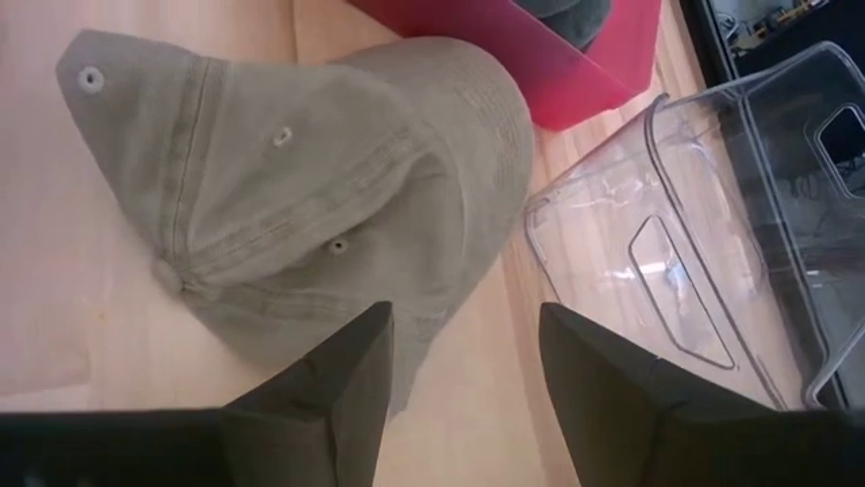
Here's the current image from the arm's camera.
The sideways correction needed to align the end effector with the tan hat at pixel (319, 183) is 2 in left.
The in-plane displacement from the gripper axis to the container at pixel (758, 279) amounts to 11 in right and 4 in down.
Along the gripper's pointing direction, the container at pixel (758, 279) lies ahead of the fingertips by 10 in.
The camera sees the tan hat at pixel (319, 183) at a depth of 6 in.
